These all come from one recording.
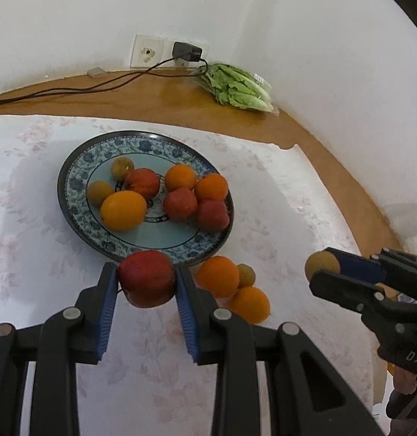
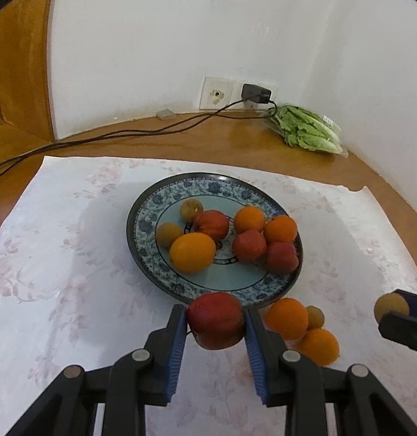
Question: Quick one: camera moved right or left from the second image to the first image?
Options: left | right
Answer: right

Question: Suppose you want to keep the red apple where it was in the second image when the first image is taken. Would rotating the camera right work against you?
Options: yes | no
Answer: yes

